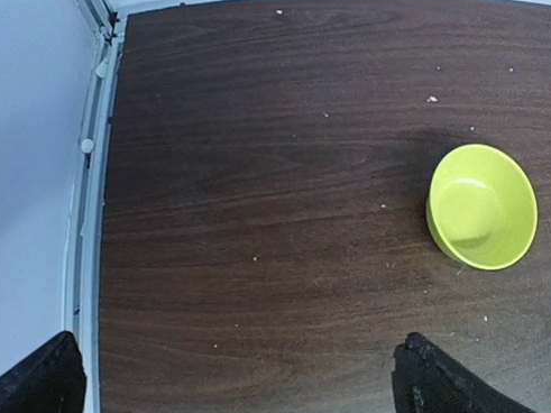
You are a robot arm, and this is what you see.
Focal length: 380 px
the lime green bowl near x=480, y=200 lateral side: Right
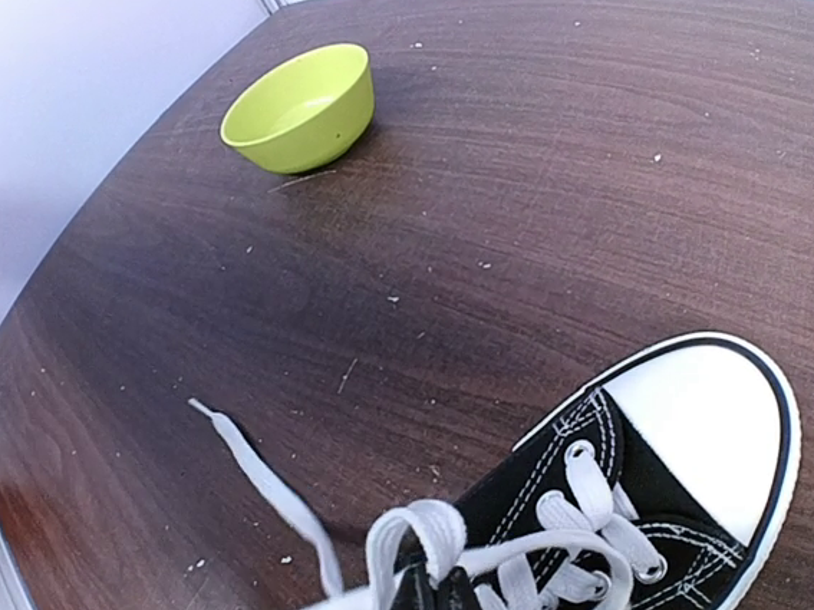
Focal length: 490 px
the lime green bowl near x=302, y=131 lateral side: Left
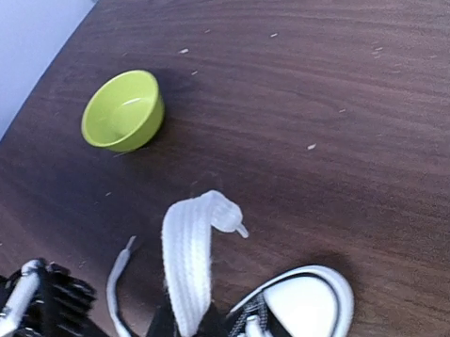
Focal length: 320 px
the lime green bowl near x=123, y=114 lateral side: Left
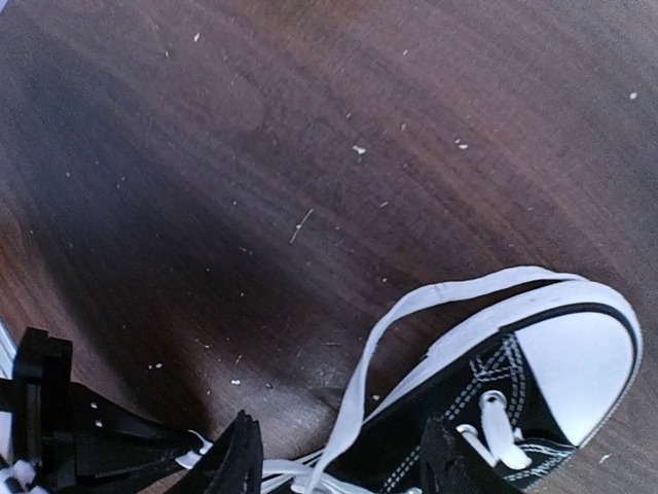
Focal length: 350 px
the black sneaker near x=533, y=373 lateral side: Right
